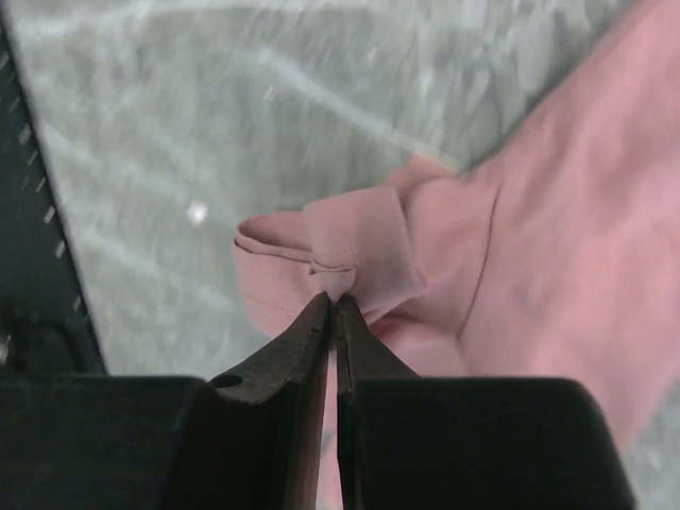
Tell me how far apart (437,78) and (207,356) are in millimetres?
201

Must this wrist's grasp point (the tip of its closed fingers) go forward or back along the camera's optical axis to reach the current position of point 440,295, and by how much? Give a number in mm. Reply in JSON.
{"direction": "forward", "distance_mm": 44}

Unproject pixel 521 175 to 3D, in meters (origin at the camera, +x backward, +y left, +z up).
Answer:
(-0.168, -0.070, 0.031)

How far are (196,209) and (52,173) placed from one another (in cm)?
7.2

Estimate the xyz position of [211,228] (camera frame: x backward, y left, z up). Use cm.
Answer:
(-20.7, 6.7, 1.2)

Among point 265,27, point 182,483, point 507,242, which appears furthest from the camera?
point 507,242

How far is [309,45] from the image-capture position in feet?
0.521

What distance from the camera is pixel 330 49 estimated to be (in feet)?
0.521

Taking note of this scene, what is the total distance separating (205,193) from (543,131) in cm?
14.9

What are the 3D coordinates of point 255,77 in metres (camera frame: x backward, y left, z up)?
(-0.167, 0.037, 0.071)

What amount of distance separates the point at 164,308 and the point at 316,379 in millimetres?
184

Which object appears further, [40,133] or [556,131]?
[40,133]

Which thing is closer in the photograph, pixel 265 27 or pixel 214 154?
pixel 265 27

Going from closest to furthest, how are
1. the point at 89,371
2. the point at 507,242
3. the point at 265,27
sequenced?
1. the point at 265,27
2. the point at 507,242
3. the point at 89,371

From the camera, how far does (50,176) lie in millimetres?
201

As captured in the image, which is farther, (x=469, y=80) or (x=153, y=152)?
(x=153, y=152)

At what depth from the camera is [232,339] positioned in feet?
0.803

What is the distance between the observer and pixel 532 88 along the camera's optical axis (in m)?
0.158

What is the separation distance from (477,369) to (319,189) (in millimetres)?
118

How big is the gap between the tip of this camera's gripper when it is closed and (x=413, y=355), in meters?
0.068

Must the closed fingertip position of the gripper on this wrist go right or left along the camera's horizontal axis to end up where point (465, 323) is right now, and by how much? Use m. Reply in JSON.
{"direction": "right", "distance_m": 0.062}

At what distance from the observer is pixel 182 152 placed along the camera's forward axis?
18.7 centimetres

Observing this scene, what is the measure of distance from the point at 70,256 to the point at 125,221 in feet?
0.150

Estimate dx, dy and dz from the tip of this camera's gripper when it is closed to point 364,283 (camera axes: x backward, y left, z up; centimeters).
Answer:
(-1.0, -1.2, 0.7)

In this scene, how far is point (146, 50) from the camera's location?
0.546 ft

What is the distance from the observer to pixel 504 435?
0.031 meters

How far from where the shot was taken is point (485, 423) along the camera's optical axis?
3.1 cm
